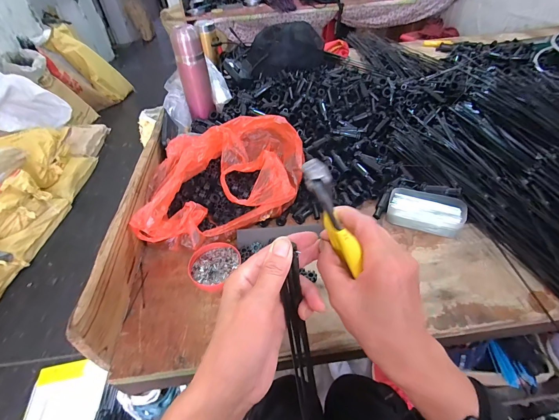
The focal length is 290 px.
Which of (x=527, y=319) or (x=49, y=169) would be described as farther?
(x=49, y=169)

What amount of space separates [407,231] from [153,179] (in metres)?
0.471

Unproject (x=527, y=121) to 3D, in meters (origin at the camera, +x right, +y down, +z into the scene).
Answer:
(0.444, -0.158, 0.528)

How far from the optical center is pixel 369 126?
689mm

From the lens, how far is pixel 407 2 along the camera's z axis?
84.83 inches

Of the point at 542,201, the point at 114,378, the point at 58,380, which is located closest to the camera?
the point at 114,378

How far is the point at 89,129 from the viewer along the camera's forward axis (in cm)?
217.6

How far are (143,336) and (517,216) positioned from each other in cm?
57.0

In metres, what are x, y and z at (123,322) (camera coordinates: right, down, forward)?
(-0.219, 0.158, 0.413)

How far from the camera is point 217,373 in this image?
202 mm

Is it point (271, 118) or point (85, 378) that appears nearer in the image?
point (271, 118)

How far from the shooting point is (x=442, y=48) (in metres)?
1.139

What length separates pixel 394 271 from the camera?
22.2 cm

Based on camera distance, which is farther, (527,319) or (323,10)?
(323,10)

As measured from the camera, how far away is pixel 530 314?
390 mm

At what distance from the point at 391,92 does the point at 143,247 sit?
2.173 ft

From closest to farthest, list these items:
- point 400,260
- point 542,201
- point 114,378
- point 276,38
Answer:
point 400,260 < point 114,378 < point 542,201 < point 276,38

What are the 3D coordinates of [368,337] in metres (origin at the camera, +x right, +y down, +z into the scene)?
(0.070, 0.100, 0.231)

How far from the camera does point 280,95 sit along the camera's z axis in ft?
2.394

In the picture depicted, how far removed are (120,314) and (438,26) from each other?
9.153ft

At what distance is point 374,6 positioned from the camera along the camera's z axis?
7.119 ft

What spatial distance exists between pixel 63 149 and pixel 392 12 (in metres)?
2.494

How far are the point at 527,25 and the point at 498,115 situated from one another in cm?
175.9
